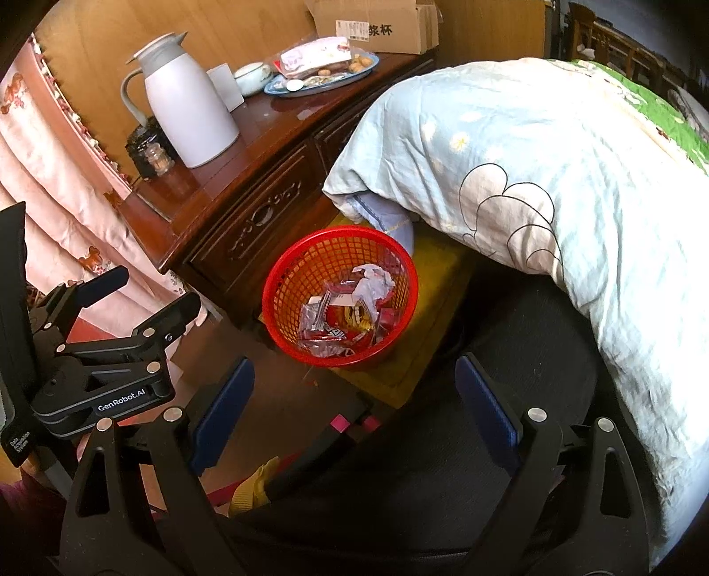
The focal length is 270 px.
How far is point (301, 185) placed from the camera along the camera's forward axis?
1.761 feet

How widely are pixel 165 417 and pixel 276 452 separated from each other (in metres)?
0.691

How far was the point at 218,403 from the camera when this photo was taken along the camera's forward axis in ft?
0.247

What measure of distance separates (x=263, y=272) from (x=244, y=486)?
1.389 ft

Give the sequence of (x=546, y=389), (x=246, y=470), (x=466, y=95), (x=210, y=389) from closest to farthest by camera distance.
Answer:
(x=210, y=389), (x=546, y=389), (x=466, y=95), (x=246, y=470)

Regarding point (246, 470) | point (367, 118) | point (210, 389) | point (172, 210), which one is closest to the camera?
point (210, 389)

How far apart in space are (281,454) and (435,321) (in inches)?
20.64

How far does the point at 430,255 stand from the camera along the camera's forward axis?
535mm

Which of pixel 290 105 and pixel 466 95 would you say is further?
pixel 290 105

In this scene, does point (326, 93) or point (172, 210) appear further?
point (326, 93)

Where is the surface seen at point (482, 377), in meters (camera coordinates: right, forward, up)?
(0.047, 0.089, -0.035)

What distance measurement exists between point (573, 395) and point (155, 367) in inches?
9.52

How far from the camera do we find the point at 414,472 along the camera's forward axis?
0.135 metres

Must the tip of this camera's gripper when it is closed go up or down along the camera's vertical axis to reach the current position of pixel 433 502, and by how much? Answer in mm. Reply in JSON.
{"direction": "down", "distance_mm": 93}

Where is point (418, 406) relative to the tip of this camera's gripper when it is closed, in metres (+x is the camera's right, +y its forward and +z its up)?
(0.045, 0.052, -0.054)

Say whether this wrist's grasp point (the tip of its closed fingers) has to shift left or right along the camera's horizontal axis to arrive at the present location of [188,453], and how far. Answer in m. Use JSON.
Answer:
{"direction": "left", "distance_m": 0.049}

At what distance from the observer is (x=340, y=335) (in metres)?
0.380

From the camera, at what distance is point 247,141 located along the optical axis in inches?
18.32

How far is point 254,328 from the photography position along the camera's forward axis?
600 millimetres

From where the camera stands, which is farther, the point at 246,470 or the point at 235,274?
the point at 246,470

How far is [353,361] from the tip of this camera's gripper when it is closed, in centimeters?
17.9

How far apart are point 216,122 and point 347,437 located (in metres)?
0.572

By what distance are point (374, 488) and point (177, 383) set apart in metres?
0.940

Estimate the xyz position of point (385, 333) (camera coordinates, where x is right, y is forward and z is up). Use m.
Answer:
(0.041, 0.377, -0.072)

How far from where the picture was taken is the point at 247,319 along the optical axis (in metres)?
0.567

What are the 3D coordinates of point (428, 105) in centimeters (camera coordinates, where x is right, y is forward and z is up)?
(7.5, 23.2, 18.4)

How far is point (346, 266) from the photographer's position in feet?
1.519
